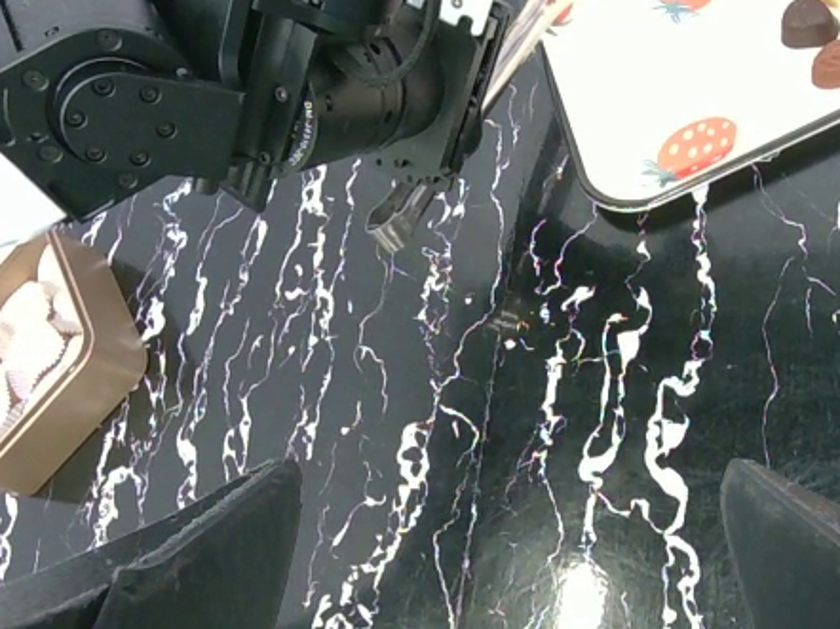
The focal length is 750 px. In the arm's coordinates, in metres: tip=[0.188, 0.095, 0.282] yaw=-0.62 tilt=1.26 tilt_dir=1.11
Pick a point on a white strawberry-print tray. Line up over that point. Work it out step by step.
White strawberry-print tray: pixel (681, 84)
Going straight down, the gripper lands at: (755, 585)
Gap right in the image ≈ -0.010 m
Gap up in the image ≈ 0.311 m
Image right, in the arm's axes = (cos(yaw), sin(yaw)) = (cos(-0.62), sin(-0.62)) = (0.814, -0.581)
Image up, in the arm's axes = (-sin(yaw), cos(yaw)) = (0.581, 0.814)
Move = gap right × image right + gap up × image up = -0.010 × (0.814, -0.581) + 0.311 × (0.581, 0.814) = (0.173, 0.259) m
Target = tip + move = (0.188, 0.095) + (0.173, 0.259) = (0.361, 0.354) m
Length of the move = √(0.173² + 0.259²) = 0.311 m
Already lined up (within 0.02 m)? 0.311 ≥ 0.02, so no
